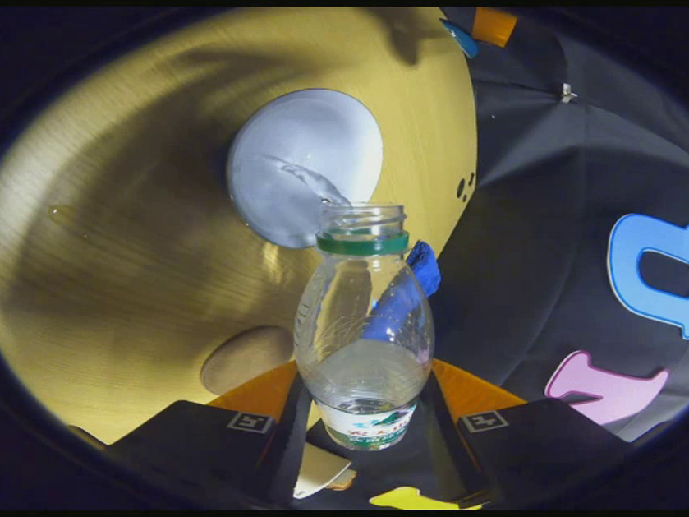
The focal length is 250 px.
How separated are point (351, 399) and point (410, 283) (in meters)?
0.061

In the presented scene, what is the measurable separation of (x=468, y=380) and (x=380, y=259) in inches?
3.10

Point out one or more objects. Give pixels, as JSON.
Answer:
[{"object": "round brown coaster", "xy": [246, 359]}, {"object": "teacup", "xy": [304, 167]}, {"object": "clear water bottle", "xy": [364, 325]}]

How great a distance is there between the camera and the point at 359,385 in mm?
89

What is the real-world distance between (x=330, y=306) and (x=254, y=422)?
59 millimetres

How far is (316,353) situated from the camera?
0.308 ft

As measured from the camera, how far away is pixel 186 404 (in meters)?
0.063

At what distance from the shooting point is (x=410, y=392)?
92mm

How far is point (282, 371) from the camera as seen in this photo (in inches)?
4.53

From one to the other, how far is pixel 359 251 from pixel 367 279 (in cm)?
1.3

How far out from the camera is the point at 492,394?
75mm

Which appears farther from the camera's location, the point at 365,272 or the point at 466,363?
the point at 466,363

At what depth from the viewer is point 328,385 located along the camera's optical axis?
0.092m

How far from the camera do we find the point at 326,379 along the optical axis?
0.092m

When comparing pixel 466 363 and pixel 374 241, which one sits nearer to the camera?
pixel 374 241

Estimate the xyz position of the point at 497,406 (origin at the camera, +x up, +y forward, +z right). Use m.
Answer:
(-0.065, 0.065, 0.059)

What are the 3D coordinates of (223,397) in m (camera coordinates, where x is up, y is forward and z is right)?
(-0.066, 0.081, -0.055)

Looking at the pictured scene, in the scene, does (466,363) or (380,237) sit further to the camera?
(466,363)
